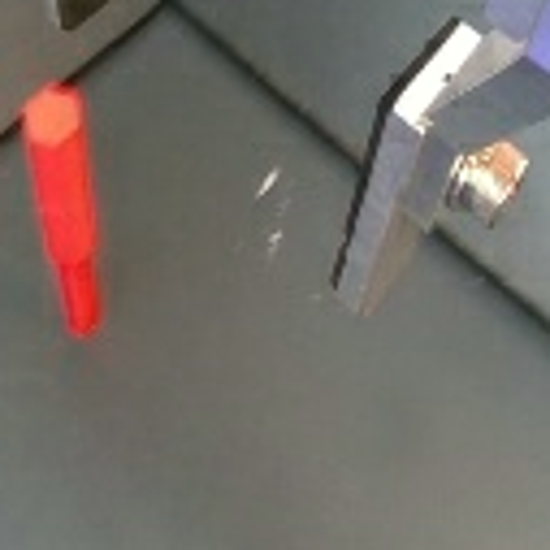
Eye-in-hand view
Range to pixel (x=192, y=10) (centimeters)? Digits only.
41.4
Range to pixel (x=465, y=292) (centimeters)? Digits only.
34.7
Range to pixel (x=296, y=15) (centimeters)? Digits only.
38.2
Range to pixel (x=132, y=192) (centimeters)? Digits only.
35.2
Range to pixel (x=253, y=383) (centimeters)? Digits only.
31.0
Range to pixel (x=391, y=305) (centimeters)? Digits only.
33.9
